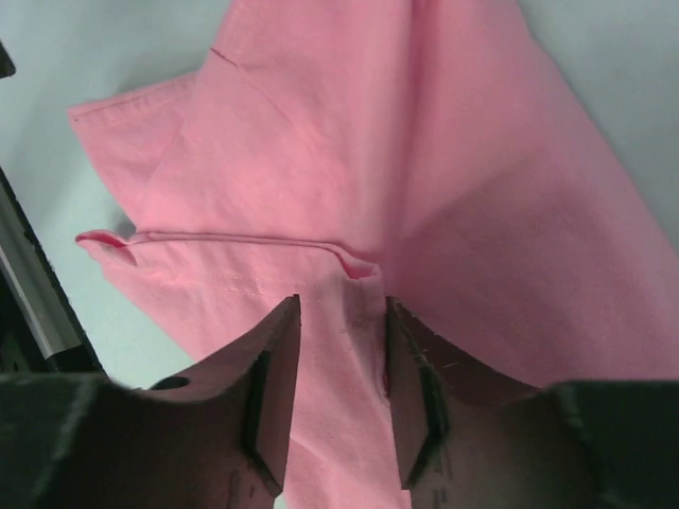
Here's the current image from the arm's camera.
Q: How far into the scene is point (530,99), counting from the camera in m? Roughly is fine.
A: 0.12m
Q: How far into the scene is point (61,19), counting from the camera in m? Roughly is fine.
A: 0.23m
Q: How far into the scene is point (92,160), counting from the camera in m? Roughly is fine.
A: 0.20m
Q: How far into the scene is point (270,299), counting from the camera in m? Roughly is fine.
A: 0.17m
Q: How far into the scene is point (233,302), counting from the camera in m? Roughly is fine.
A: 0.18m
Q: How far into the scene is point (7,154), counting from the camera in m? Roughly is fine.
A: 0.27m
Q: I want to know how far point (303,384) is from the camera. Give it in m. Roughly is fine.
A: 0.16m
